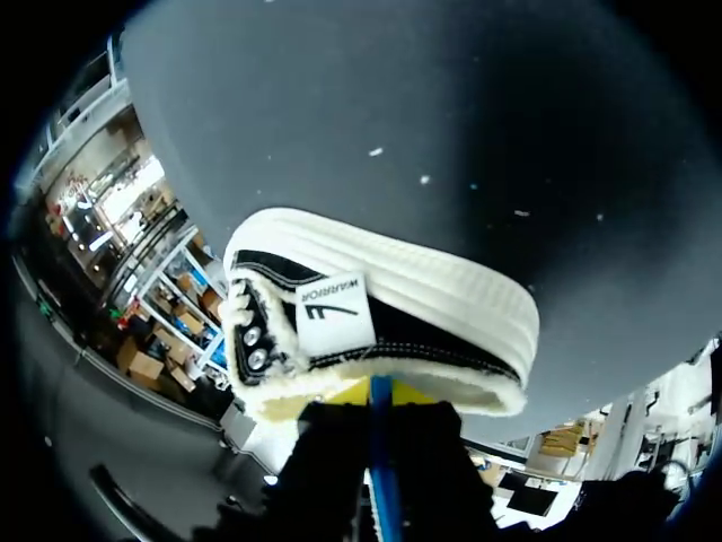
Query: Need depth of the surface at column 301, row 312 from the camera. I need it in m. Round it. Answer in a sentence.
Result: It's about 0.11 metres away.
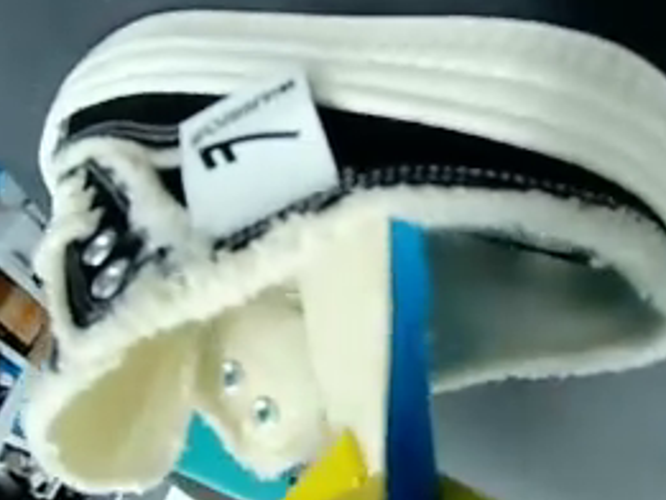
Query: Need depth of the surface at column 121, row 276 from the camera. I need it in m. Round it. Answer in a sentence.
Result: It's about 0.12 metres away.
